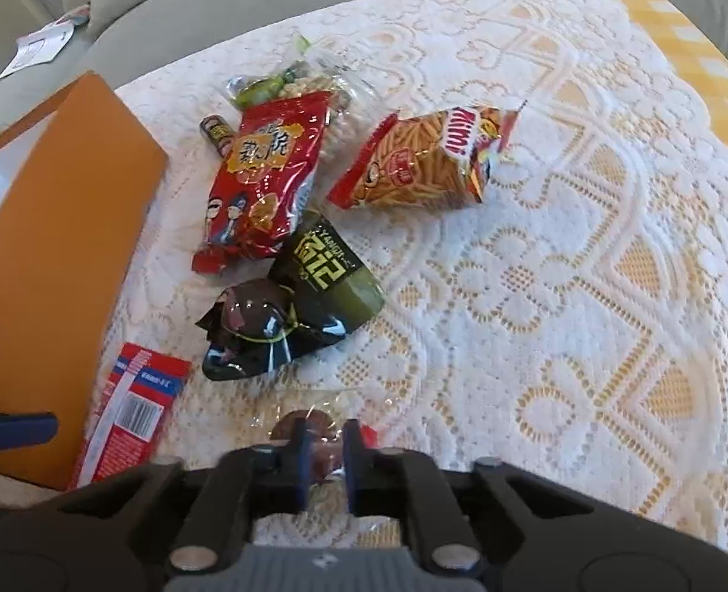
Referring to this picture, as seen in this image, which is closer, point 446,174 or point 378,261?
point 446,174

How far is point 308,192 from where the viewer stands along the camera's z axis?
25.3 cm

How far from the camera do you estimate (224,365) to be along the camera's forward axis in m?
0.204

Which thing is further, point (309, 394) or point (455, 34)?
point (455, 34)

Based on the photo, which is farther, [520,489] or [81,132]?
[81,132]

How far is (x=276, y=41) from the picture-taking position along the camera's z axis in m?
0.424

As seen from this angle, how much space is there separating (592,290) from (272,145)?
0.194 m

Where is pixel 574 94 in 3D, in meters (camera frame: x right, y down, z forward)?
(0.149, -0.142, 0.266)

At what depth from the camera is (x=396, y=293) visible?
23.2 centimetres

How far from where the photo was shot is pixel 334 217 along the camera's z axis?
26.9cm

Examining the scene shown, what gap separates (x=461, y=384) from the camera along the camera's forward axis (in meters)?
0.199

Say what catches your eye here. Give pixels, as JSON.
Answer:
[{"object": "clear-wrapped snack", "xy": [321, 421]}]

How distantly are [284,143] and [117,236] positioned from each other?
15.4 cm

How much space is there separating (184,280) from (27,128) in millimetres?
248

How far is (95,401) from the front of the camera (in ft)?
0.851

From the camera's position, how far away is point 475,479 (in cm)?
8.4

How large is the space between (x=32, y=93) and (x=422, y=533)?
1.135m

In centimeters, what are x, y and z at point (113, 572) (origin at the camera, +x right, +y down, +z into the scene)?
(-3.4, 3.8, 4.5)
